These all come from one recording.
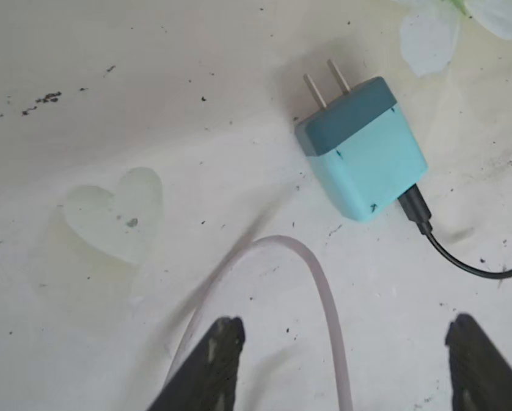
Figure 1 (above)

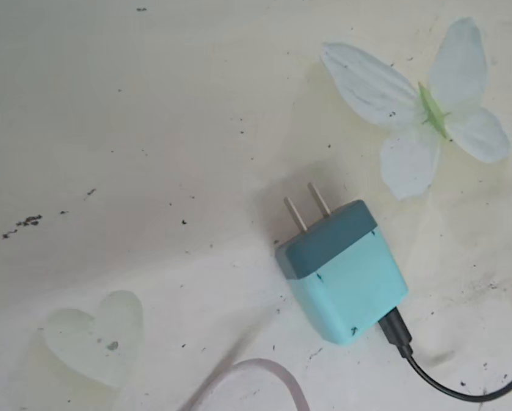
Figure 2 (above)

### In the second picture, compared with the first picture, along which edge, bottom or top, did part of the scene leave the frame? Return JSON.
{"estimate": "bottom"}

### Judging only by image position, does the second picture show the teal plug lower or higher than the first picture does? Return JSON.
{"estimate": "lower"}

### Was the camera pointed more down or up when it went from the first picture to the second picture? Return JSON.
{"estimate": "up"}

